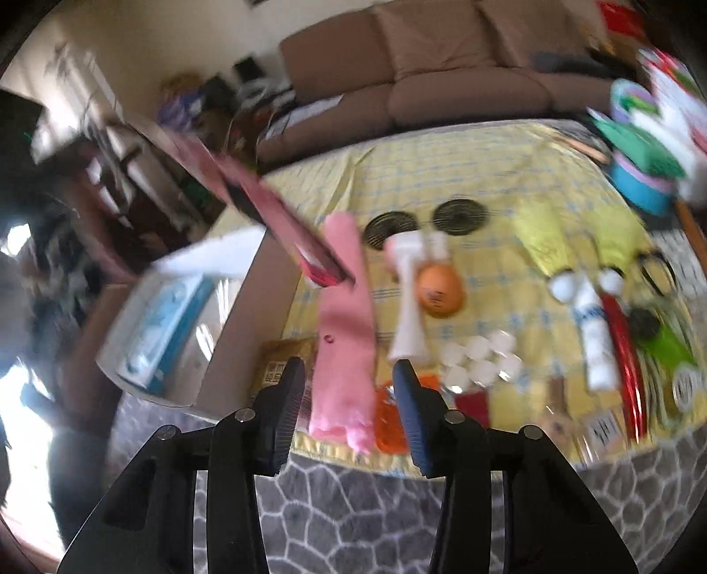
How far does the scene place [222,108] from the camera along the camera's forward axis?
54.54 inches

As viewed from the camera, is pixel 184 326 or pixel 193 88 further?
pixel 193 88

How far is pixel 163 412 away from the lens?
26.4 cm

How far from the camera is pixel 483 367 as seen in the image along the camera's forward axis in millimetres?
172

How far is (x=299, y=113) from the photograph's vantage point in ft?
3.501

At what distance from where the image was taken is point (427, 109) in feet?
2.546

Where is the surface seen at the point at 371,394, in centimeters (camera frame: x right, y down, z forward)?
(1.7, 6.9, 17.8)

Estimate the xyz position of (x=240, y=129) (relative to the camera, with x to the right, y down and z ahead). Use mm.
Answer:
(-495, -762, 1032)

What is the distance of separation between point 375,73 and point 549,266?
144.7 cm

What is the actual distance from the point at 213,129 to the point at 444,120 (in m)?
1.426

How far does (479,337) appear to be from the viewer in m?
0.185

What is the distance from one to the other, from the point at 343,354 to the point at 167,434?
151mm

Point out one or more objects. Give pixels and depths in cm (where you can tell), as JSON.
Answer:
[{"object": "red pen-like stick", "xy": [625, 348]}, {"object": "dark red tube", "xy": [472, 403], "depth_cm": 15.7}, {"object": "yellow checked cloth", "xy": [464, 167], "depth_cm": 34.1}, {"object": "pink towel", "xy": [346, 334], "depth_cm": 21.5}, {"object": "orange packet", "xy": [391, 419], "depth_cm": 16.2}, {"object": "white bottle", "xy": [593, 340]}]

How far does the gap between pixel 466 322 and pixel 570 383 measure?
0.100 meters

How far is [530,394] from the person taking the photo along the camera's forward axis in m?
0.148

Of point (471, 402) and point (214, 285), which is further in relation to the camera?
point (214, 285)

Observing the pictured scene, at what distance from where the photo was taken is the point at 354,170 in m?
0.439

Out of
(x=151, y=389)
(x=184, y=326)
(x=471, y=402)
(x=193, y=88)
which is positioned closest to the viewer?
(x=471, y=402)
